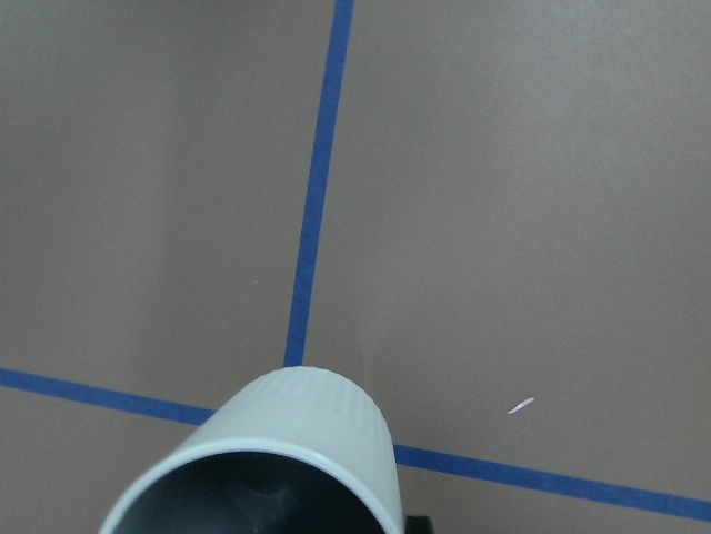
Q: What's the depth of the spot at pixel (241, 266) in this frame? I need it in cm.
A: 27.5 centimetres
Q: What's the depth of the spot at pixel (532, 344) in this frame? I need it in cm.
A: 26.3 centimetres
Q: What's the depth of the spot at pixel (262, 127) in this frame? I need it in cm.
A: 27.5 centimetres
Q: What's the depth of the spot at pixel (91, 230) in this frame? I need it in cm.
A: 28.2 centimetres
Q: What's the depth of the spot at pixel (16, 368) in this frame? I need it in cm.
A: 28.5 centimetres
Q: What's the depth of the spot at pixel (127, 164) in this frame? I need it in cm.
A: 28.1 centimetres
